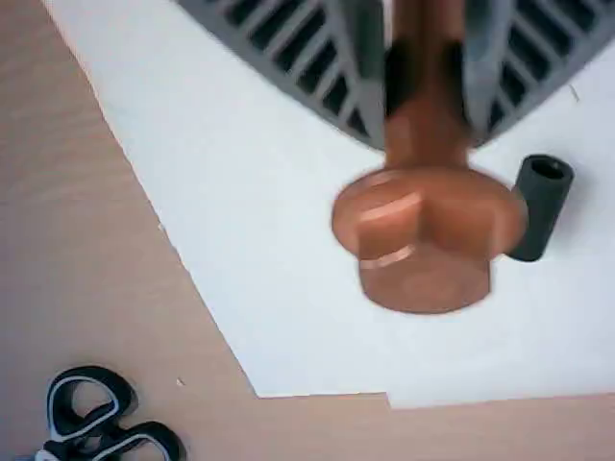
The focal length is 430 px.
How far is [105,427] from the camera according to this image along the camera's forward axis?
0.237 meters

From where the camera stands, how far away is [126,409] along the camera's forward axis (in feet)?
0.804

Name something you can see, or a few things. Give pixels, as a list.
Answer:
- bolt [423, 230]

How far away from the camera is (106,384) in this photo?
24.5 cm
